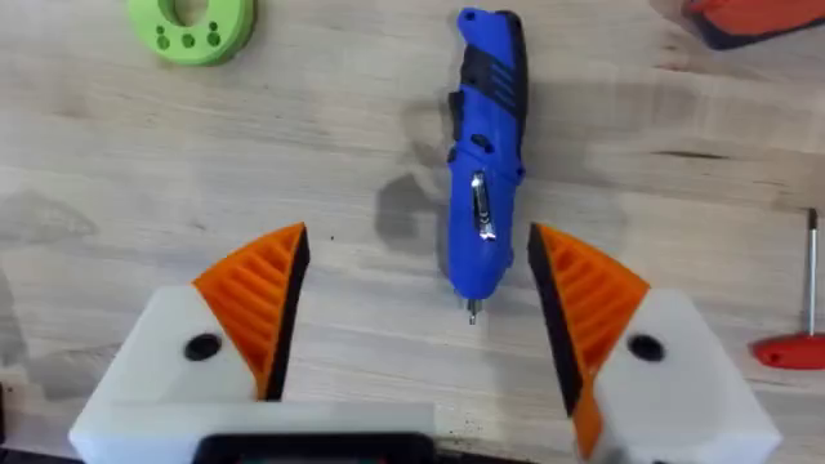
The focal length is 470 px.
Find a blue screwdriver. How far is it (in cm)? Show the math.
Pixel: (487, 102)
Opposite edges: (448, 165), (522, 168)
Apparent size = √((522 − 448)² + (168 − 165)²) = 74 px
Physical size ≈ 5.1 cm
Depth = focal length × physical size / apparent size = 470 × 5.1 / 74 = 32.4 cm
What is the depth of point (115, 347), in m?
0.41
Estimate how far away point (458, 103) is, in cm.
32.8
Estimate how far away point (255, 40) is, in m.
0.35
